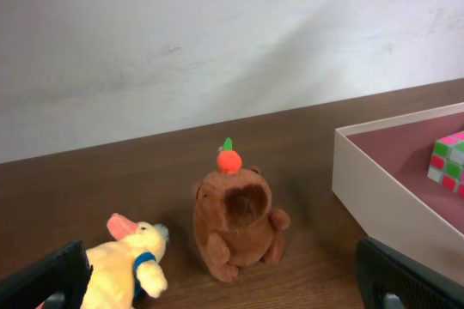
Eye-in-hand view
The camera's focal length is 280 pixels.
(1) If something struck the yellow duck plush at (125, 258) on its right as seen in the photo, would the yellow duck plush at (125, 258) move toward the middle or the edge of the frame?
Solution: the edge
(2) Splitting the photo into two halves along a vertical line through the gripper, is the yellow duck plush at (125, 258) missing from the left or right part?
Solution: right
